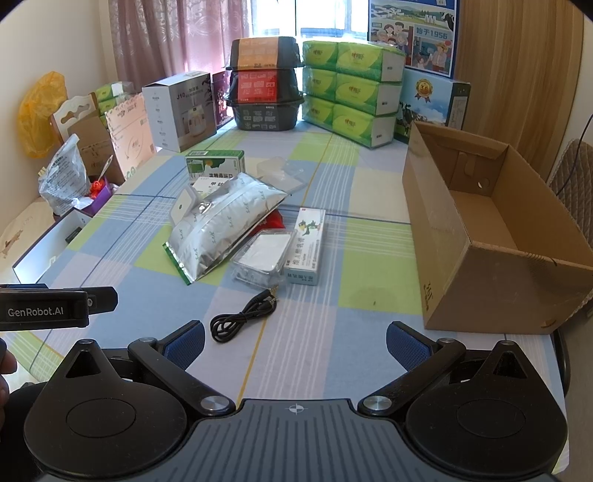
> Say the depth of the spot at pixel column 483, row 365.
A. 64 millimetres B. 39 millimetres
A. 64 millimetres
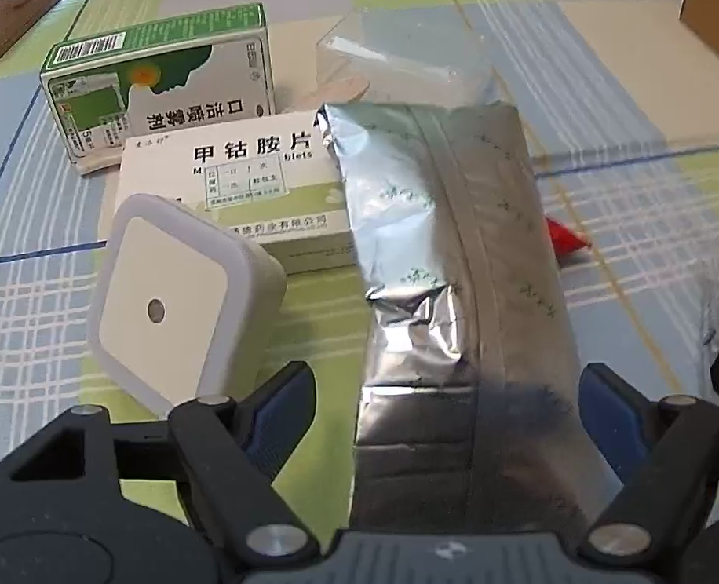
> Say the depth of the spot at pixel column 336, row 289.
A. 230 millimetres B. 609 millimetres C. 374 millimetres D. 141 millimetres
A. 230 millimetres
